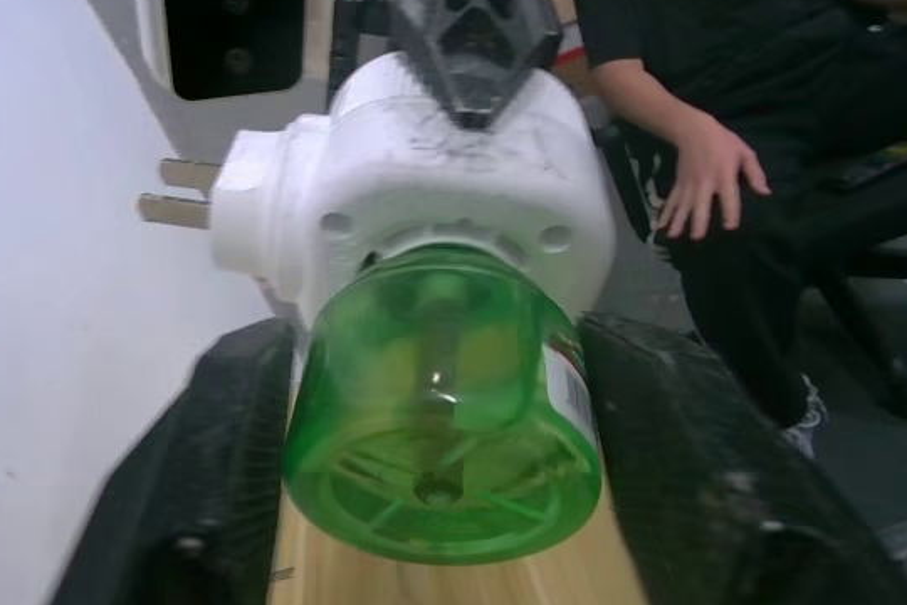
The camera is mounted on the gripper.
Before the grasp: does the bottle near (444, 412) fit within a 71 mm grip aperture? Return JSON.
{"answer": true}
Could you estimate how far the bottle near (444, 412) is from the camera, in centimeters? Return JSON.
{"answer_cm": 7.4}
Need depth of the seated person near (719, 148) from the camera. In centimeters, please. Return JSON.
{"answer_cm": 85.4}
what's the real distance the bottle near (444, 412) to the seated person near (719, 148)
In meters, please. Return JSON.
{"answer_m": 0.915}
